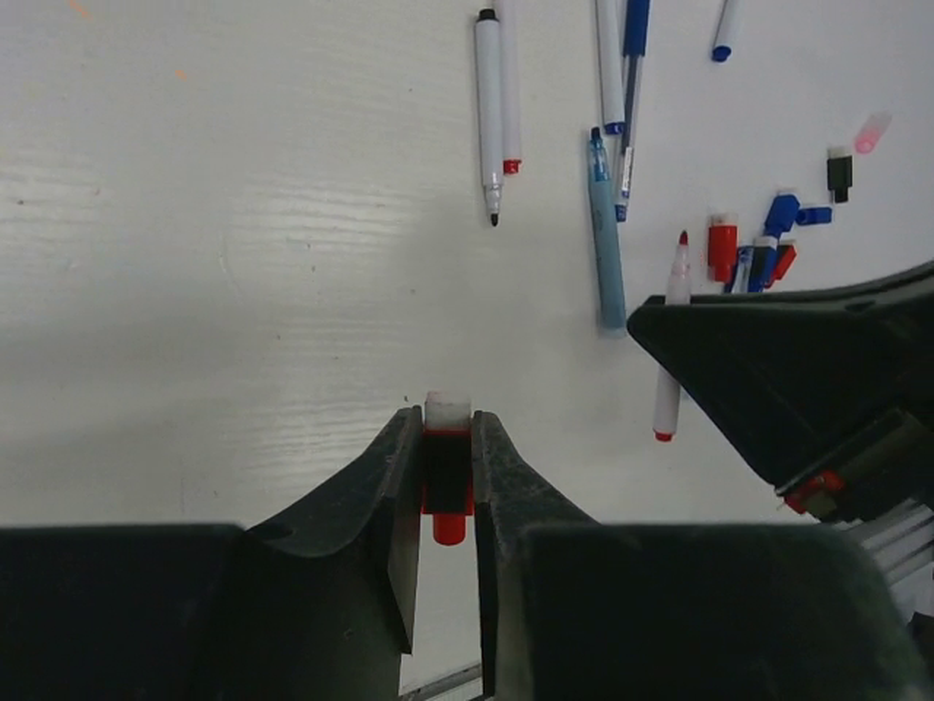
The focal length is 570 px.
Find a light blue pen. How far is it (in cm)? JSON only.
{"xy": [601, 183], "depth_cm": 28.1}
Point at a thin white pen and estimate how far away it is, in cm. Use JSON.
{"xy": [488, 25], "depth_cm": 23.4}
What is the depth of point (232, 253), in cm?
19.5
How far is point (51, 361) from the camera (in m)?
0.170
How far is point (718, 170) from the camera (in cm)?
34.3
